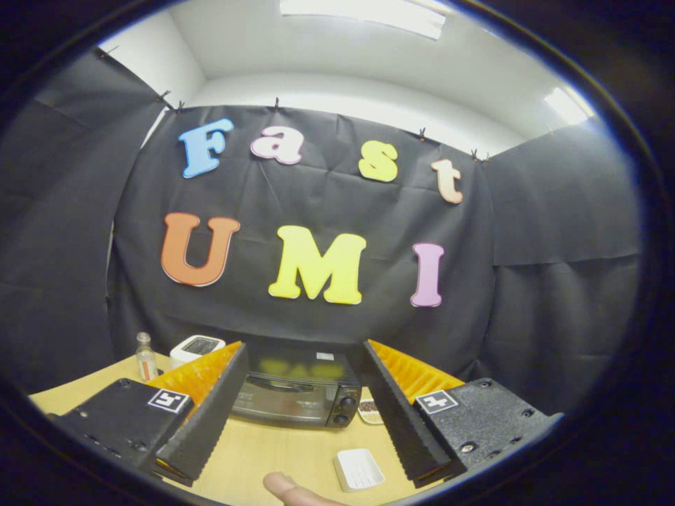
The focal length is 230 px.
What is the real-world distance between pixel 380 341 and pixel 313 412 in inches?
18.61

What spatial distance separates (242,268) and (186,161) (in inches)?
25.24

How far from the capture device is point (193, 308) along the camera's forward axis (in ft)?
2.307

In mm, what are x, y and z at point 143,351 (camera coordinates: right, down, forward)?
(-515, 311, 380)

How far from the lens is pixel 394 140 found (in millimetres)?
1068

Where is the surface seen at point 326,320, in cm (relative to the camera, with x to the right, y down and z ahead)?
(-3.6, 28.9, 81.8)

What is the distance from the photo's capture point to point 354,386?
1.379 feet

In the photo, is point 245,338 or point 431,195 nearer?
point 245,338

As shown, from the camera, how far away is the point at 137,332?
60.2cm

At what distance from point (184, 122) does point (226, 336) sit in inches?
48.45

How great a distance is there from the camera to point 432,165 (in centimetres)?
107.4

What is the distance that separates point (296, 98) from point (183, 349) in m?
1.466

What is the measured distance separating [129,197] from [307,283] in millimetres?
947

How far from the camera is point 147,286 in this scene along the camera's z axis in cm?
65.6

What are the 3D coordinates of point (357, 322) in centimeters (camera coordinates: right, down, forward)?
(8.3, 30.4, 83.5)

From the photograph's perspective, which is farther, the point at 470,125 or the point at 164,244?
the point at 470,125

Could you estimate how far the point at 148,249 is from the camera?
0.681 metres

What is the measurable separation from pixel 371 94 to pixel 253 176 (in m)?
1.047

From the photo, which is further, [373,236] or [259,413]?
[373,236]

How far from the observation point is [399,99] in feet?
3.767

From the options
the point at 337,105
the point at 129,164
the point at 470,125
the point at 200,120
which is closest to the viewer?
the point at 129,164

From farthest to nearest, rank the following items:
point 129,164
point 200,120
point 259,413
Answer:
point 200,120 → point 129,164 → point 259,413

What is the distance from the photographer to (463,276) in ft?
3.138
